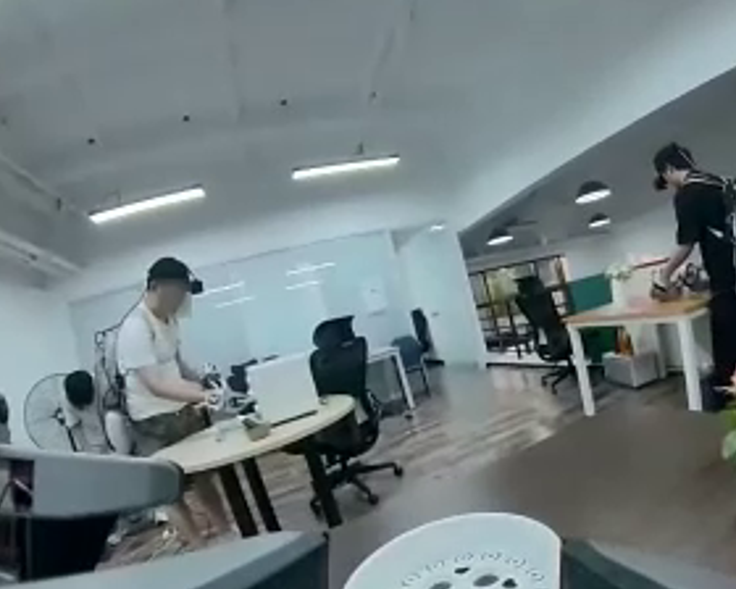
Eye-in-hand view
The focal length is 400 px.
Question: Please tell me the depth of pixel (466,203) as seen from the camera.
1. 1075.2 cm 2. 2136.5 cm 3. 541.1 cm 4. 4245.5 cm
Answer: 3

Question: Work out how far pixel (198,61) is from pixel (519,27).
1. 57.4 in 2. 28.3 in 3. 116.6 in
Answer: 3

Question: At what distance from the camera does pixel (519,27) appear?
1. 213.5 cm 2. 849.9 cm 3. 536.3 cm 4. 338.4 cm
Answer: 4

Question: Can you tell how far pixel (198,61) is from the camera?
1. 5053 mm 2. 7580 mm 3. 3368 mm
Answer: 3

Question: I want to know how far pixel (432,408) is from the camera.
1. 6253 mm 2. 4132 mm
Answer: 2

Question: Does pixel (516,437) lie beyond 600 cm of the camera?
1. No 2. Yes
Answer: 1

